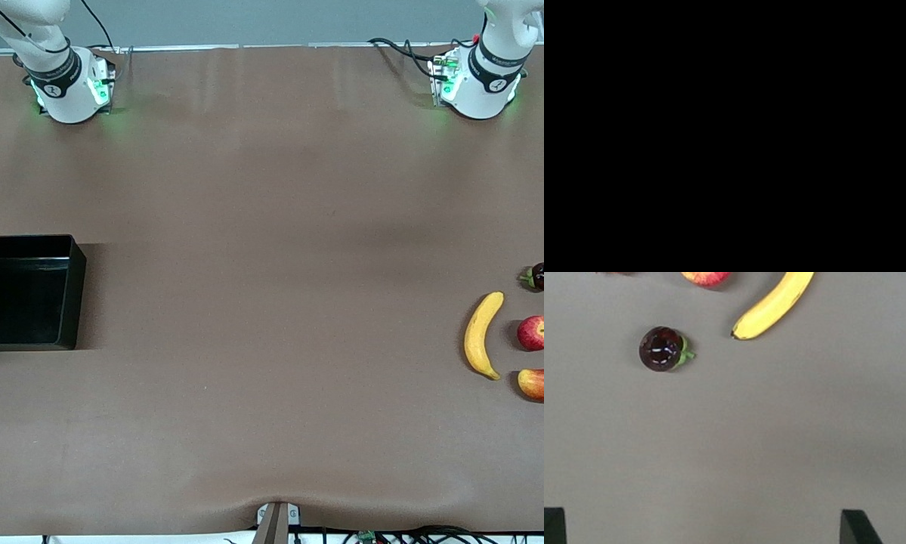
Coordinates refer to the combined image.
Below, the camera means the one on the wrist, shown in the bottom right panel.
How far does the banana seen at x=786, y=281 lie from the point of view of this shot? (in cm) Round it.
I'd estimate 61 cm.

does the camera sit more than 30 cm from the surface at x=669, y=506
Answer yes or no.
Yes

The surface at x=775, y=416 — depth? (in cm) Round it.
I'd say 69 cm.

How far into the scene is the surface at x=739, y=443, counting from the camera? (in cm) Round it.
I'd estimate 70 cm.

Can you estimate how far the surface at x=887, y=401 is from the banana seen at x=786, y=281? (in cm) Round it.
approx 23 cm

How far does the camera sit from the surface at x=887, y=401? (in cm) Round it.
That's 67 cm.

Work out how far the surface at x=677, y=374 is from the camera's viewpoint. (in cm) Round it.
Estimated at 68 cm.

